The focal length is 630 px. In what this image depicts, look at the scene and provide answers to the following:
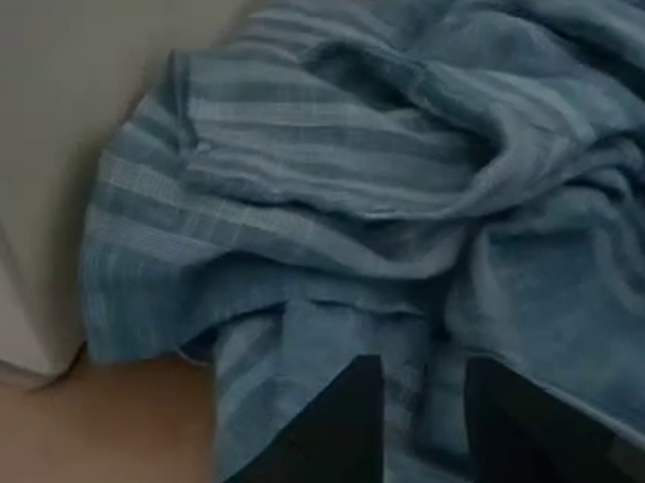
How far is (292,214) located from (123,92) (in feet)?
0.23

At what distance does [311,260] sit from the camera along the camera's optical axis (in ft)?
0.64

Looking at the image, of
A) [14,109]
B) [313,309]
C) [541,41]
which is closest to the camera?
[14,109]

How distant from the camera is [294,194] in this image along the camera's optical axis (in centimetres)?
19.0

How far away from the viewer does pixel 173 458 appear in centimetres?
21.9

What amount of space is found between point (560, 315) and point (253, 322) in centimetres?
11.6

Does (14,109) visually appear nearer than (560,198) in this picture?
Yes

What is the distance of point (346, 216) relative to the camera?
197 millimetres

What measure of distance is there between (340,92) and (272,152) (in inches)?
1.38

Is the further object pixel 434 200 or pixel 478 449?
pixel 434 200

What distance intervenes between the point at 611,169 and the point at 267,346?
149mm

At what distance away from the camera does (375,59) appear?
0.23 metres

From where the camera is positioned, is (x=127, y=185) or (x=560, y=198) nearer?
(x=127, y=185)

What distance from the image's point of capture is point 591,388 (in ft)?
0.67

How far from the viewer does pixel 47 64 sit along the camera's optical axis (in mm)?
165

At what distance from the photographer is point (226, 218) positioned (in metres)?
0.19

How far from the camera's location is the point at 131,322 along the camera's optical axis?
196 mm

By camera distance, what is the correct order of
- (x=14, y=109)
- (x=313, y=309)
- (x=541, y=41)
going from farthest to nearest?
(x=541, y=41), (x=313, y=309), (x=14, y=109)

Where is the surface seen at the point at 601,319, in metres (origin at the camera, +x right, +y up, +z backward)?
(0.107, -0.030, -0.232)

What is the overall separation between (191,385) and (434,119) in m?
0.13

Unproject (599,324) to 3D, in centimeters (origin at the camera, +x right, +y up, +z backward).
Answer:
(10.5, -3.2, -23.0)

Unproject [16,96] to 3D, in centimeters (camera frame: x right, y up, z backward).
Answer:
(-7.2, 3.4, -15.6)

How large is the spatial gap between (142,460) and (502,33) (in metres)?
0.22
